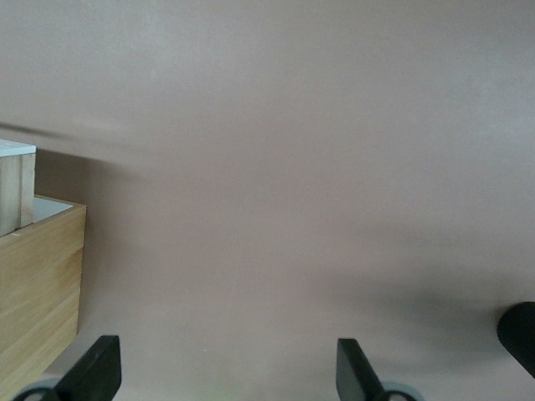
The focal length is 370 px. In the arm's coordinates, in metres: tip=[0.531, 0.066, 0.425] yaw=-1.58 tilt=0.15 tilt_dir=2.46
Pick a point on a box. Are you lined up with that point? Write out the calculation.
Box: pixel (12, 284)
Spot straight below the gripper: (271, 188)
Offset right in the image ≈ -0.319 m
Offset up in the image ≈ -0.095 m
Image right, in the arm's axes = (cos(yaw), sin(yaw)) = (cos(-1.58), sin(-1.58)) = (-0.009, -1.000)
Image up, in the arm's axes = (-sin(yaw), cos(yaw)) = (1.000, -0.009)
Move = offset right × image right + offset up × image up = -0.319 × (-0.009, -1.000) + (-0.095) × (1.000, -0.009) = (-0.092, 0.320) m
Target = tip + move = (0.531, 0.066) + (-0.092, 0.320) = (0.439, 0.386) m
Distance to move = √((-0.092)² + 0.320²) = 0.333 m
Lined up (within 0.02 m)? 0.333 ≥ 0.02, so no
